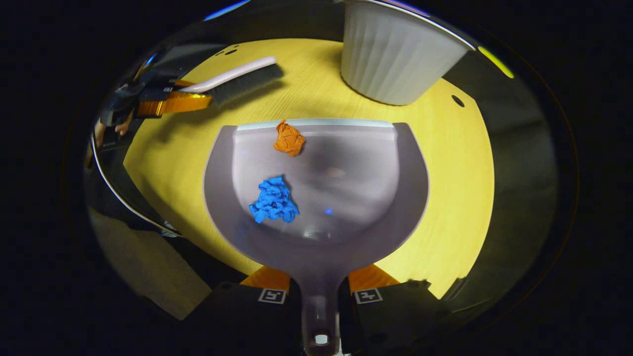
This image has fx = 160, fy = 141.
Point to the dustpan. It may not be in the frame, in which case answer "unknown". <346, 188>
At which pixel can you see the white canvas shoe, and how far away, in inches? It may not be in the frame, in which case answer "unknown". unknown
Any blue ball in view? Yes.
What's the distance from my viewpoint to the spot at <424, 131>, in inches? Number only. 9.1
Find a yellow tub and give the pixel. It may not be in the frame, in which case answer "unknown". unknown
